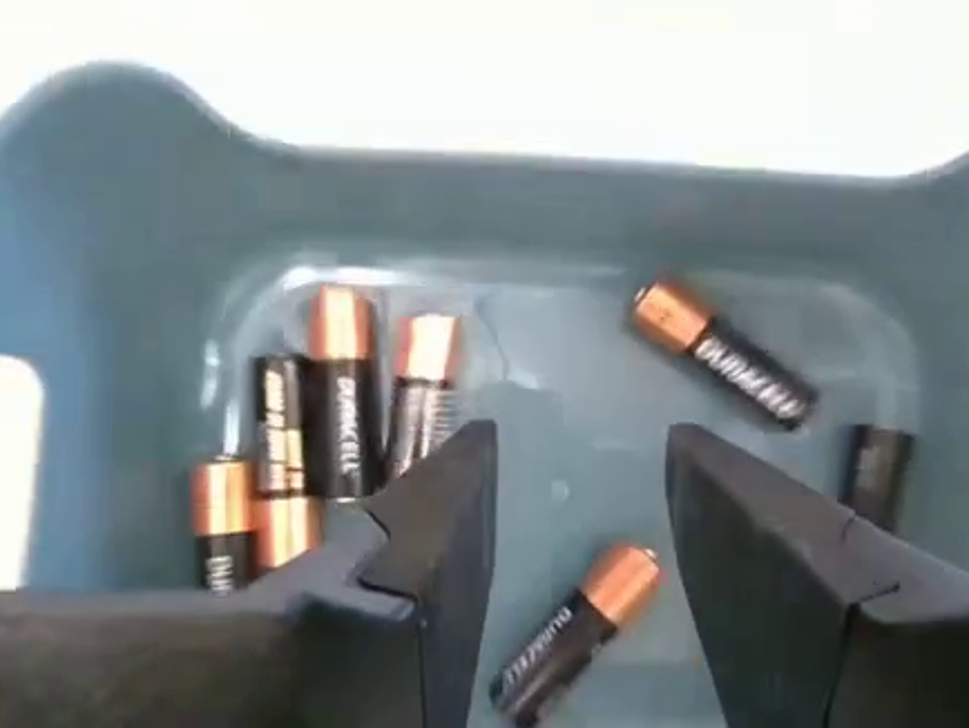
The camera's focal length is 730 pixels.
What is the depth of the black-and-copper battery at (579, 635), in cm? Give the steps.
Physical size ≈ 1.3 cm
Edges: (554, 613), (596, 650)
Size in pixels = √((596 - 554)² + (650 - 613)²) = 56 px
Depth = focal length · physical size / size in pixels = 730 · 1.3 / 56 = 16.9 cm
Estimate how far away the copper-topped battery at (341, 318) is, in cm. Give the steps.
Physical size ≈ 1.7 cm
Edges: (341, 286), (341, 358)
Size in pixels = 358 - 286 = 72 px
Depth = focal length · physical size / size in pixels = 730 · 1.7 / 72 = 17.2 cm
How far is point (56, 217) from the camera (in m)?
0.12
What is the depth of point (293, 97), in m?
0.19
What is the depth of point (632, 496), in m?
0.18
